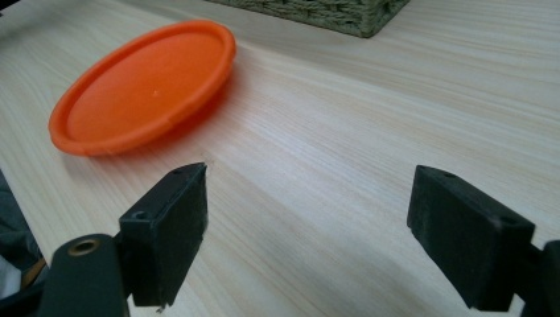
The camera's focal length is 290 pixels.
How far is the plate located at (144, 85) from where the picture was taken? around 23.9 cm
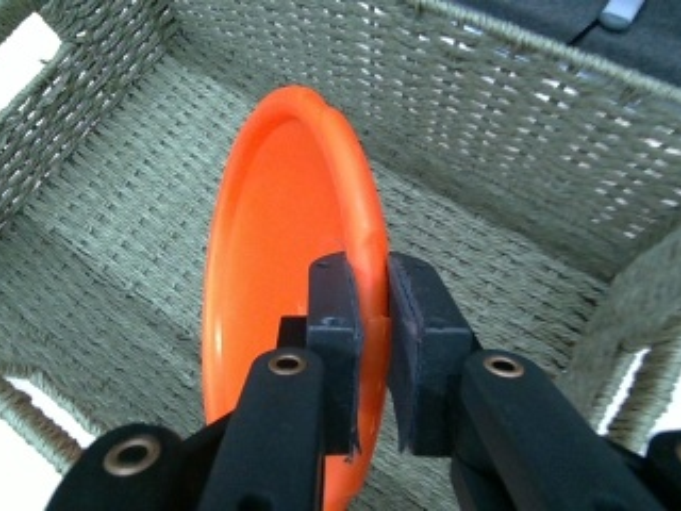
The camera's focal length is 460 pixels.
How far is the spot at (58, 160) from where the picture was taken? around 34.0 cm
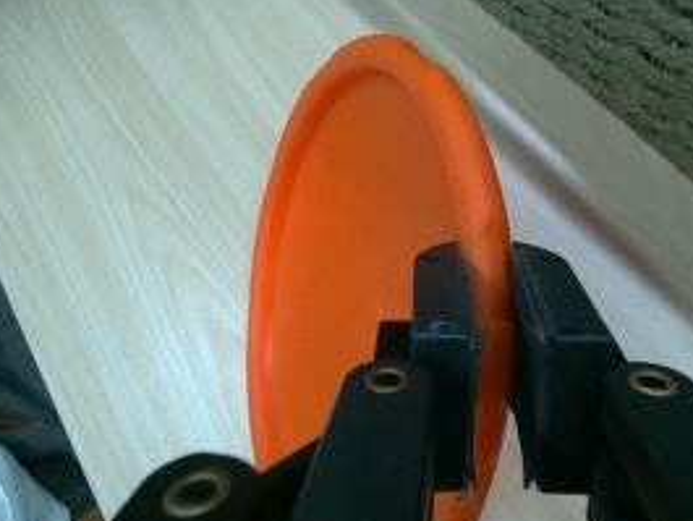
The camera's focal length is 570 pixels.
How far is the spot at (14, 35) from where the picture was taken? around 34.8 cm
